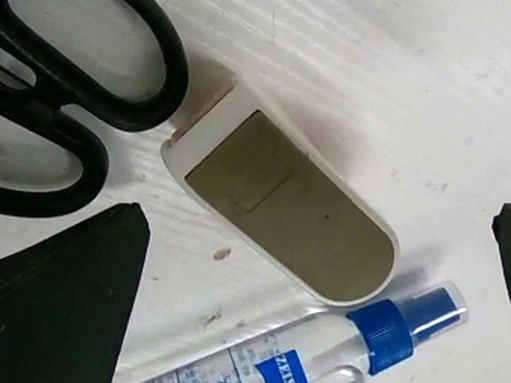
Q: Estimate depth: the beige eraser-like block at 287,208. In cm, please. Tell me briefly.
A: Approximately 14.1 centimetres.
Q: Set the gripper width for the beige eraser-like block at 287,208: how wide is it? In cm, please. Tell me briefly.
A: Probably around 2.6 centimetres.
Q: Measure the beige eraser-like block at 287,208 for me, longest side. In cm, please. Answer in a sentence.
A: I'd guess 6.6 centimetres.
